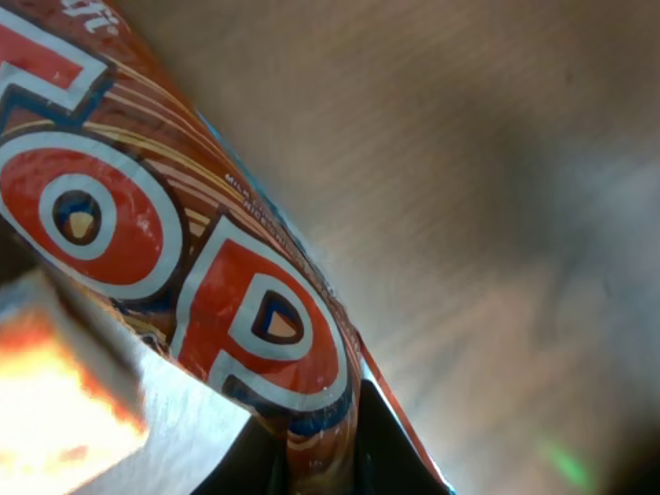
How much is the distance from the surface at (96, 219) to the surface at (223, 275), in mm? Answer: Close to 20 mm.
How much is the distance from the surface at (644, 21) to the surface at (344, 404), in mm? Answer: Close to 252 mm.
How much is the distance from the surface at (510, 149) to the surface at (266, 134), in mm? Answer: Close to 116 mm.
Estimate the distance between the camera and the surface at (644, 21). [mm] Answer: Around 221 mm.
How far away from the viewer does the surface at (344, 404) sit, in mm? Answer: 68 mm from the camera.
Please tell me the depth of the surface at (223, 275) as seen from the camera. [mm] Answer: Estimated at 63 mm.
